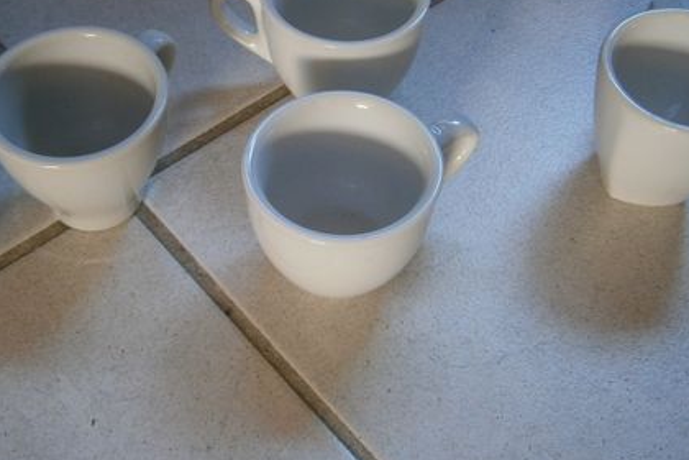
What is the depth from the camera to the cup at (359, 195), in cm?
30.5
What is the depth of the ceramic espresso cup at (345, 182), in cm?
30.5
